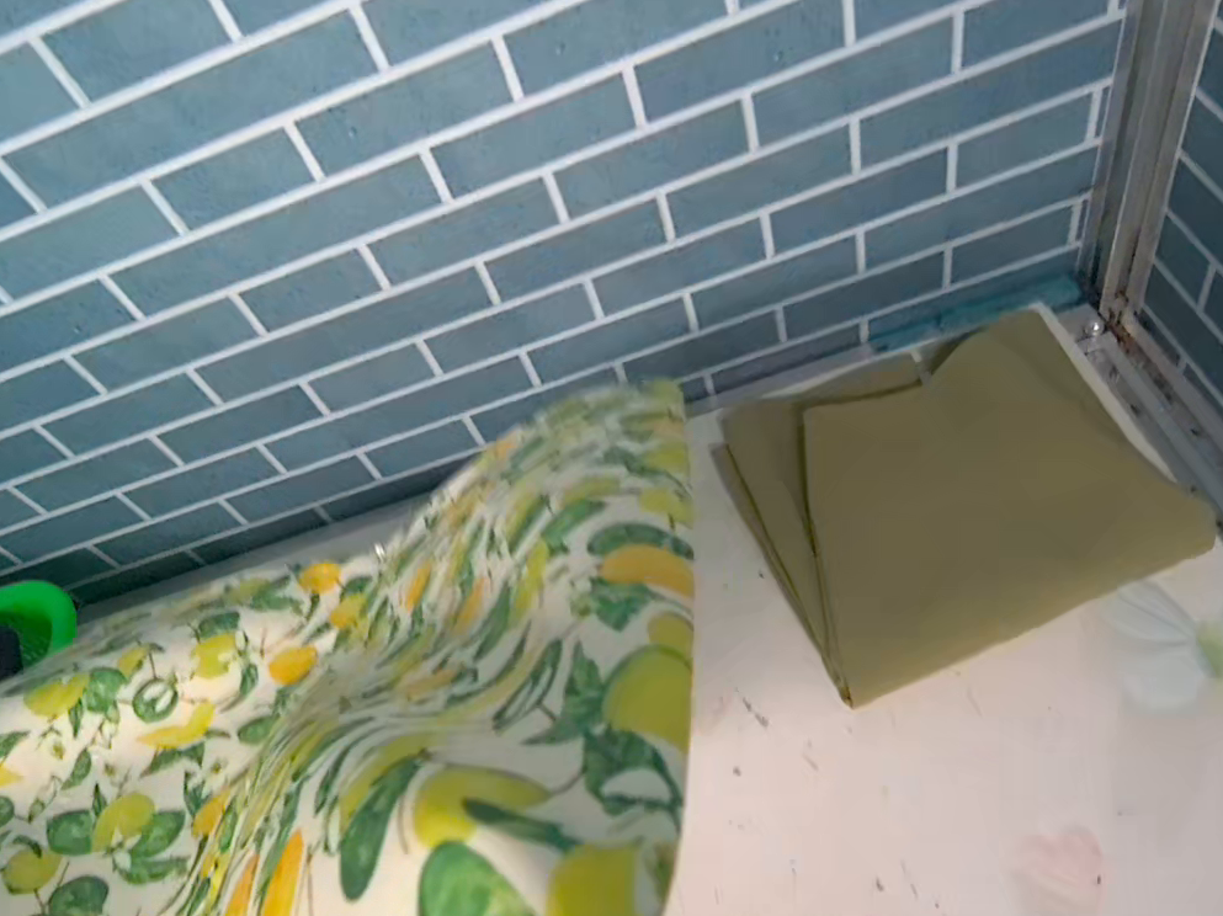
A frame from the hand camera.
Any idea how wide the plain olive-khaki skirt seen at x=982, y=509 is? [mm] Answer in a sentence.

The real-world width of the plain olive-khaki skirt seen at x=982, y=509 is close to 231 mm.

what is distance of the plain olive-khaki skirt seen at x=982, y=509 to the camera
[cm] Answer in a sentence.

From the lens, the plain olive-khaki skirt seen at x=982, y=509 is about 51.1 cm away.

